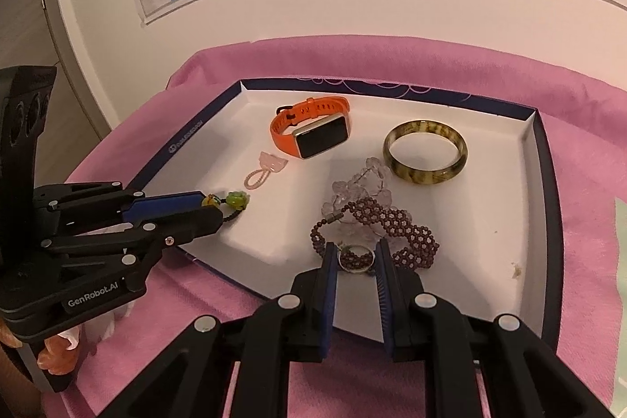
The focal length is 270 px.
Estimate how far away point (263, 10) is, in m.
0.313
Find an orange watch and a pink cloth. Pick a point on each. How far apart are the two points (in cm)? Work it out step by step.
Orange watch: at (326, 133), depth ≈ 20.3 cm
Pink cloth: at (336, 406), depth ≈ 9.5 cm
Difference across the image ≈ 14.1 cm
Depth difference = 20.3 - 9.5 = 10.8 cm
Total distance = sqrt(difference across the image^2 + depth difference^2) = sqrt(14.1^2 + 10.8^2) = 17.8 cm
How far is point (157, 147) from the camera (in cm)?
26.6
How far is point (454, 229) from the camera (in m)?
0.153
